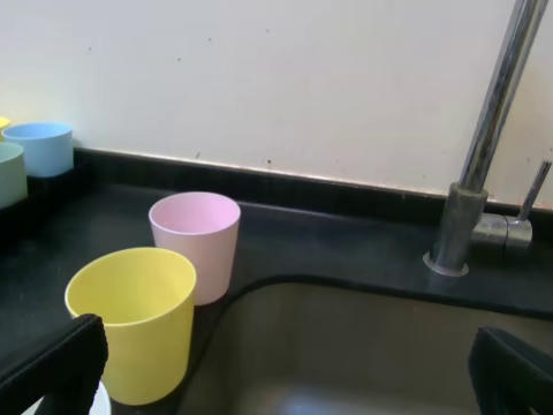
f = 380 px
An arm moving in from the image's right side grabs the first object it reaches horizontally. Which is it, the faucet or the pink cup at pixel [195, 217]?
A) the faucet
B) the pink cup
A) the faucet
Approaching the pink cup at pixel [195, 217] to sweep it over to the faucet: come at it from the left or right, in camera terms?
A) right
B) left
B) left
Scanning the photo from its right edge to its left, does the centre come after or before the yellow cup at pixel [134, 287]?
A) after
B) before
B) before
